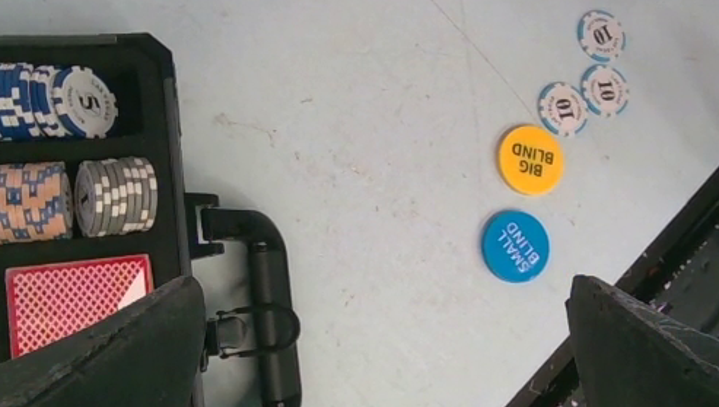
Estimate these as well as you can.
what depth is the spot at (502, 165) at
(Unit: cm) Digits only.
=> 43.8
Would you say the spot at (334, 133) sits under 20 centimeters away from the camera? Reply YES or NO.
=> NO
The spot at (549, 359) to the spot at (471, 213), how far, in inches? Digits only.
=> 4.6
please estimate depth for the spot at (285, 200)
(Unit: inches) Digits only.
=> 15.9
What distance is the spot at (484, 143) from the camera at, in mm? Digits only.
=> 442
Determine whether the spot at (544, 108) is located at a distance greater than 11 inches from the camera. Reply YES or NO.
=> YES
